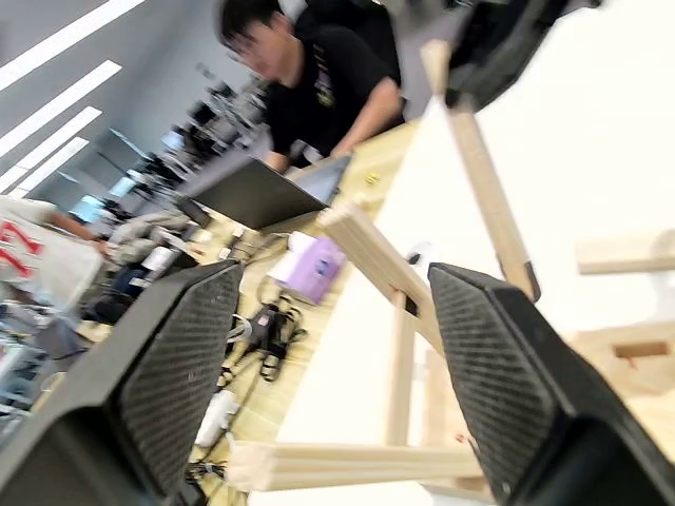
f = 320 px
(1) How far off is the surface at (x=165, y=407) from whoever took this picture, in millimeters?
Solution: 61 millimeters
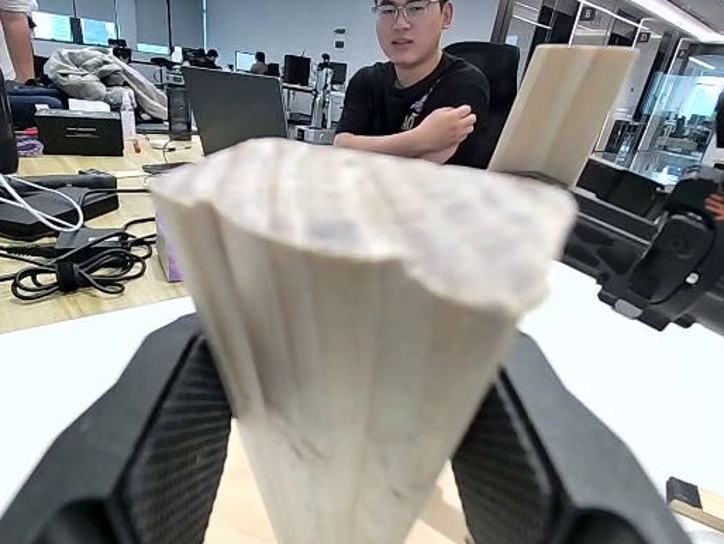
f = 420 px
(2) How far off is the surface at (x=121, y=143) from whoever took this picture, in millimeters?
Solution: 1143 millimeters
